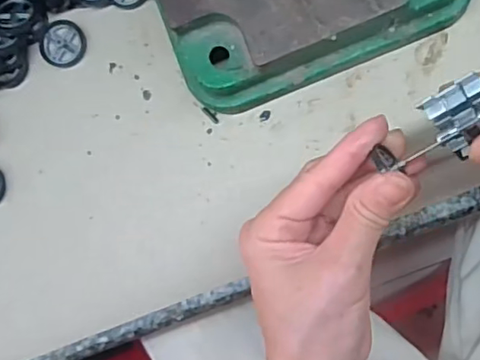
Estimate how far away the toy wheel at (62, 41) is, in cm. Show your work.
Edge pixels: (62, 19), (62, 68)
Physical size: about 2.9 cm
Size in pixels = 68 - 19 = 49 px
Focal length: about 570 px
Depth = focal length * physical size / size in pixels = 570 * 2.9 / 49 = 33.7 cm
